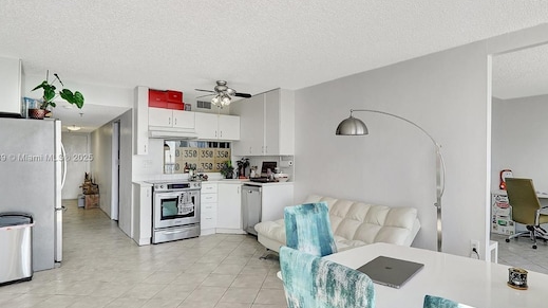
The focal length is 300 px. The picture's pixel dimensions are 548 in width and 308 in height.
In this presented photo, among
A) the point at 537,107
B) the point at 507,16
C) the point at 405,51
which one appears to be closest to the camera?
the point at 507,16

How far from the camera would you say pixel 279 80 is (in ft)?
15.0

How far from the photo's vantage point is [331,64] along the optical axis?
3.66m

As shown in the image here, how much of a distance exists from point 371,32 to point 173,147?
430 cm

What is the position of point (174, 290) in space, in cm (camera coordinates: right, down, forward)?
(-100, 139, 316)

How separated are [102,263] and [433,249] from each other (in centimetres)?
403

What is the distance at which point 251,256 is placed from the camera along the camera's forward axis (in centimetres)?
417

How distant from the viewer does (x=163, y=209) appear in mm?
4927

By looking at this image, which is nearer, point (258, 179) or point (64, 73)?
point (64, 73)

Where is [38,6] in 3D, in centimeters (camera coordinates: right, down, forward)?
(-177, -111, 246)

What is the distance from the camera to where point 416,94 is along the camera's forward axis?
3.36 m

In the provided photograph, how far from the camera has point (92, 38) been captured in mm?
3060

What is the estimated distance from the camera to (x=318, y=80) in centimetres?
452

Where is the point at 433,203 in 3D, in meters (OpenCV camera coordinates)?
(1.71, 0.53, 3.13)

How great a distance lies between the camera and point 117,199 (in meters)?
6.82

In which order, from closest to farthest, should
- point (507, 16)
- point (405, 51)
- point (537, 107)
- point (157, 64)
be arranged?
point (507, 16) → point (405, 51) → point (157, 64) → point (537, 107)

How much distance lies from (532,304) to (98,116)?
6.86 metres

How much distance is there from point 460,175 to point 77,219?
290 inches

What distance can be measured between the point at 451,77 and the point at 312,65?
1.56m

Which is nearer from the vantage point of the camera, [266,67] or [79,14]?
[79,14]

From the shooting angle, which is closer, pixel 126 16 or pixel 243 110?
pixel 126 16

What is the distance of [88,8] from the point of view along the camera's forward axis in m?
2.46

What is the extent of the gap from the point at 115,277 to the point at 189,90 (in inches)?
122
